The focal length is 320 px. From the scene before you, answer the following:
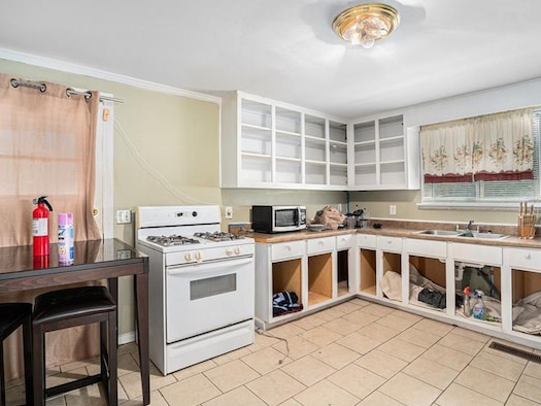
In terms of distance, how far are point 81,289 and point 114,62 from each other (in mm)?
1688

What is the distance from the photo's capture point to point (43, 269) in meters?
1.70

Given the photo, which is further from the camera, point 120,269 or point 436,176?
point 436,176

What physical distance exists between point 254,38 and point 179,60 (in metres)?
0.68

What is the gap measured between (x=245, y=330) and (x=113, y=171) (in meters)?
1.75

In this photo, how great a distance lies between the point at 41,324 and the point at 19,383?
99 centimetres

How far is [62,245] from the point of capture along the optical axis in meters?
2.03

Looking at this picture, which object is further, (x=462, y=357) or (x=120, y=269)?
(x=462, y=357)

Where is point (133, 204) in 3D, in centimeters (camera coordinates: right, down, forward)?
(-120, 1, 293)

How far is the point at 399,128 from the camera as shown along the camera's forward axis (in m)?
3.99

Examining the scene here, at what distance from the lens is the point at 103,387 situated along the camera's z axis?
2.18 m

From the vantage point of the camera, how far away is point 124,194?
2.88 m

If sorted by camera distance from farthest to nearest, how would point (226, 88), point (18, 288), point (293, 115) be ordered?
point (293, 115) → point (226, 88) → point (18, 288)

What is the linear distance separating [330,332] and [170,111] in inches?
101

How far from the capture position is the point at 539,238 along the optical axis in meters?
2.72

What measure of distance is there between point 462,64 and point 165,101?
260 cm

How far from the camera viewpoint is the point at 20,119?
2.41 meters

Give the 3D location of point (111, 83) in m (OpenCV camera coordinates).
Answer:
(-1.34, -1.01, 2.82)

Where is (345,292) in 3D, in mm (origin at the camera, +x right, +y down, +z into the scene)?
(900, 1056, 3764)

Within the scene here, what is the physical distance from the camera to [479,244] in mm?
2755

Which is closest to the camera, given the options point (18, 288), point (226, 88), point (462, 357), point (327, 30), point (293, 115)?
point (18, 288)

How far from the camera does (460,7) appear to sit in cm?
174

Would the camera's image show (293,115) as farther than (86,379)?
Yes
